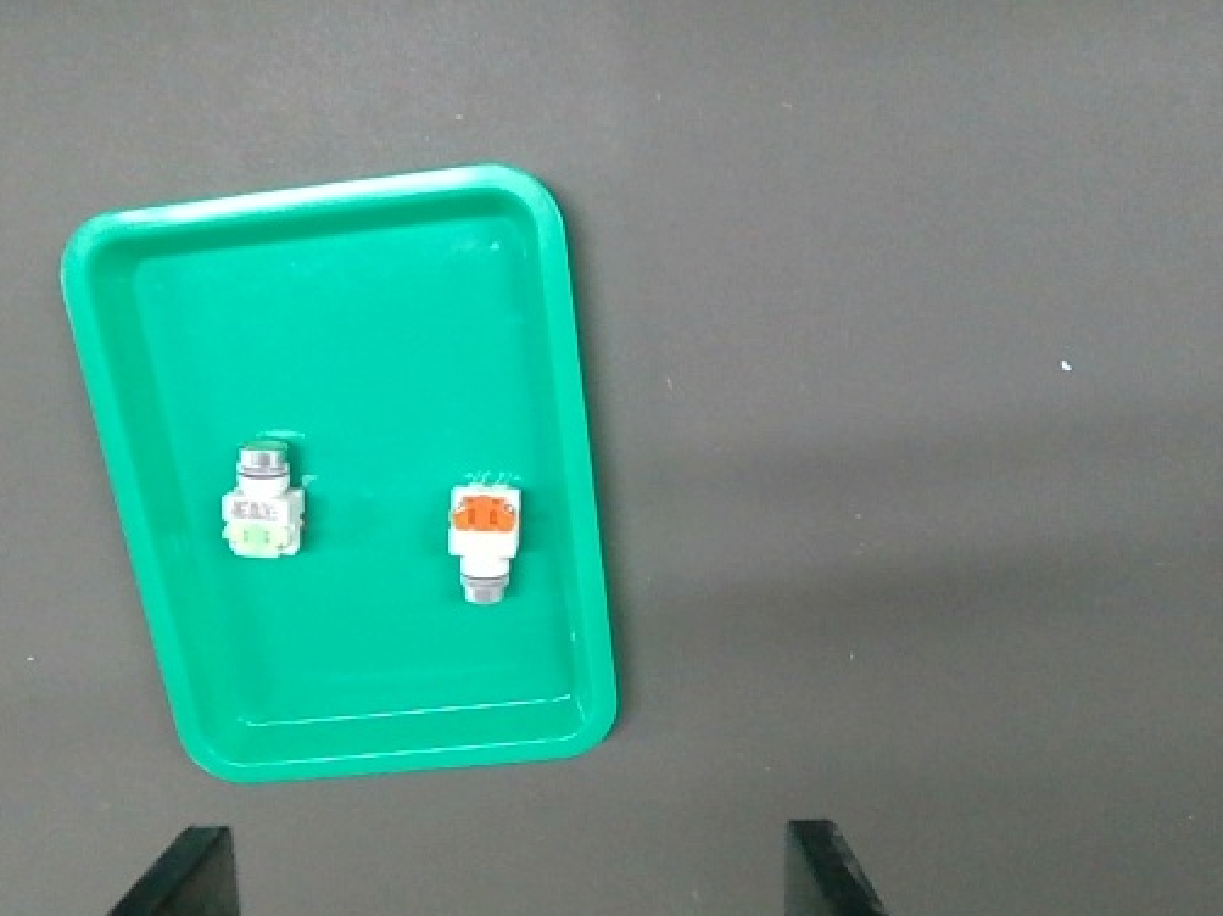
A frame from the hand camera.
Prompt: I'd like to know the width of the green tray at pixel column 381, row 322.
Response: Somewhere near 26.5 centimeters.

